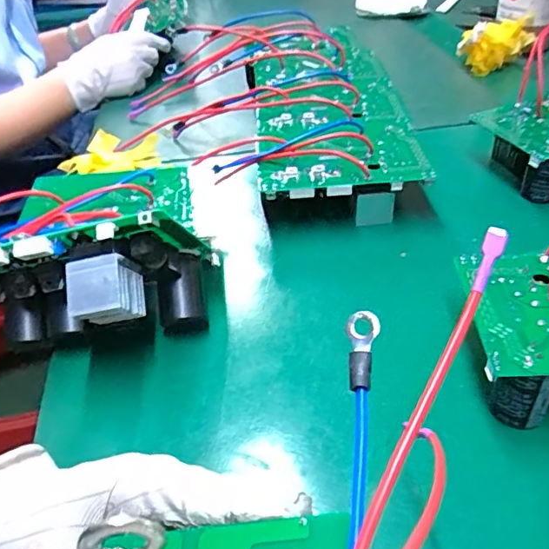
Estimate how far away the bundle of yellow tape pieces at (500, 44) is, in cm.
78.0
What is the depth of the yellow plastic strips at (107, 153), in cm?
60.1
